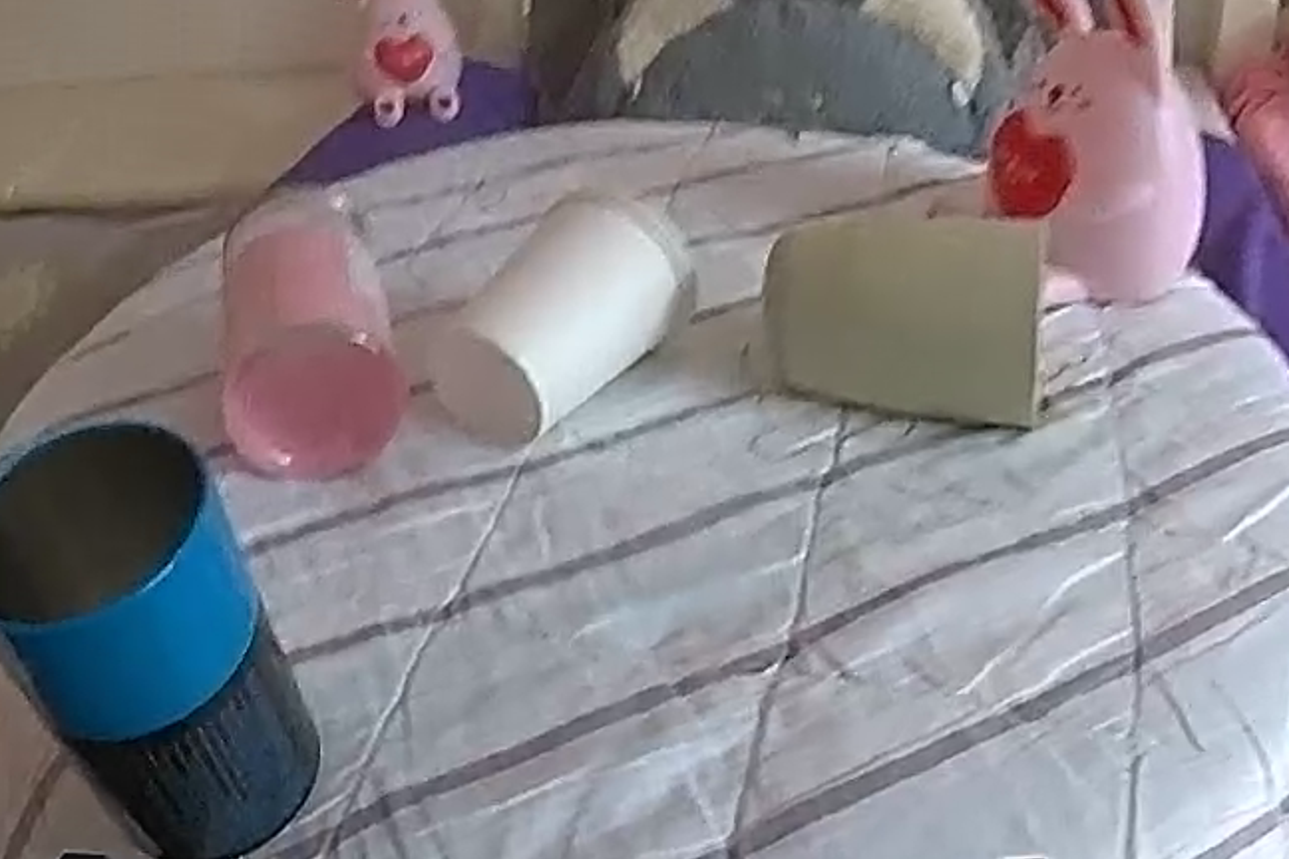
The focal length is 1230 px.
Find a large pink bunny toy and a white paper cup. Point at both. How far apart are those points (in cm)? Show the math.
Large pink bunny toy: at (1095, 148), depth ≈ 47.2 cm
White paper cup: at (597, 283), depth ≈ 44.7 cm
Gap across the image ≈ 23.1 cm
Depth gap = 47.2 - 44.7 = 2.5 cm
Straight-line distance = √(gap across the image² + depth gap²) = √(23.1² + 2.5²) = 23.2 cm
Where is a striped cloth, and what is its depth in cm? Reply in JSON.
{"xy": [687, 696], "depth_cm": 34.6}
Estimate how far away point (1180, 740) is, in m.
0.315
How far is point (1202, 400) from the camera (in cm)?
44.4
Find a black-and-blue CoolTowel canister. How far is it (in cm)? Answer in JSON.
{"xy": [100, 569], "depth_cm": 27.2}
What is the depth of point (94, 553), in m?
0.273
